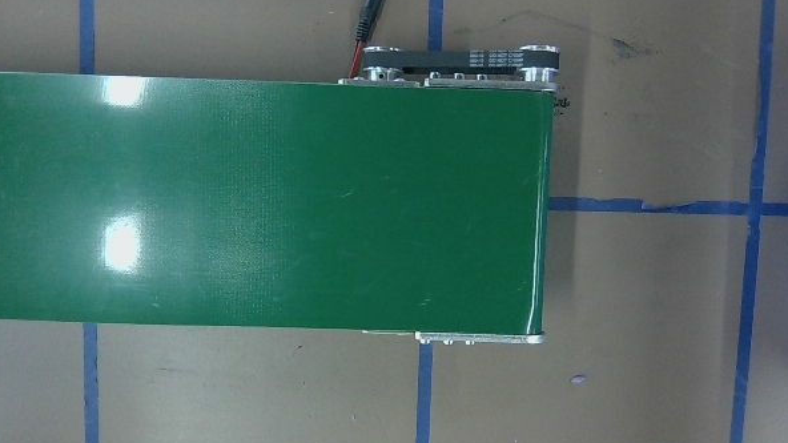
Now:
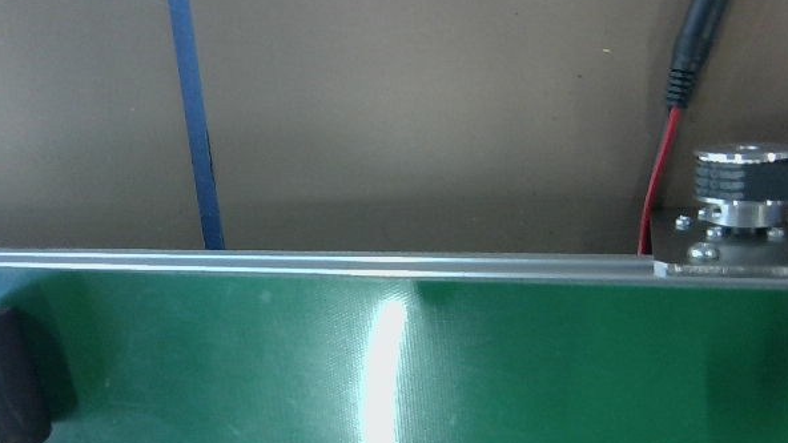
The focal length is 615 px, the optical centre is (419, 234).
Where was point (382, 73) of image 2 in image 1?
[213, 9]
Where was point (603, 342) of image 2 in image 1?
[315, 114]
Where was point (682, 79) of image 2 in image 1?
[363, 27]
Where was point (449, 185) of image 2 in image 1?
[246, 74]
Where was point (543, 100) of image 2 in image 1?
[299, 33]
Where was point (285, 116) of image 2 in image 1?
[149, 26]
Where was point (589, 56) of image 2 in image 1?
[322, 13]
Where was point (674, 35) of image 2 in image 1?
[361, 8]
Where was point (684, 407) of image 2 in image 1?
[349, 145]
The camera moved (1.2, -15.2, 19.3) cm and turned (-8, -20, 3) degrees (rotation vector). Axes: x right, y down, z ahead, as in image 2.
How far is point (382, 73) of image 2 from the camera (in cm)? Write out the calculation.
Same point in image 1: (213, 9)
Lens distortion: small
With the camera's turn undone = (213, 9) rotated by (8, 20, -3) degrees = (416, -73)
Disparity in y = -73 - 73 = -146 px
Pixels from centre = -73 - 234 = -307 px
Depth = (focal length * move down - pixels from centre * move ahead) / disparity = (615 * (-15.2) - (-307) * 19.3) / (-146) = (-9348 - (-5925.1)) / (-146) = -3422.9 / (-146) = 23.4 cm
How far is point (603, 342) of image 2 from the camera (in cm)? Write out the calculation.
Same point in image 1: (315, 114)
Lens distortion: small
With the camera's turn undone = (315, 114) rotated by (8, 20, -3) degrees = (524, 21)
Disparity in y = 21 - 342 = -321 px
Pixels from centre = 21 - 234 = -213 px
Depth = (focal length * move down - pixels from centre * move ahead) / disparity = (615 * (-15.2) - (-213) * 19.3) / (-321) = (-9348 - (-4110.9)) / (-321) = -5237.1 / (-321) = 16.3 cm
